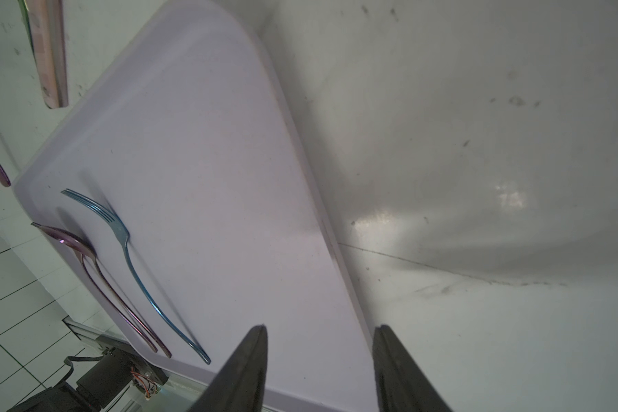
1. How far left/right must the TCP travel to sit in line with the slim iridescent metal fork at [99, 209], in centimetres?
19.0 cm to the left to line up with the slim iridescent metal fork at [99, 209].
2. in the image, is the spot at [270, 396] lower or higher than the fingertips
In the image, the spot at [270, 396] appears lower than the fingertips.
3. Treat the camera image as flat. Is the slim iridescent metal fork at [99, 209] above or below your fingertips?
The slim iridescent metal fork at [99, 209] appears above the fingertips in the camera image.
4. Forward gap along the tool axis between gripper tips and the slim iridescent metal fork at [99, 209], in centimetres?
Approximately 10.8 cm.
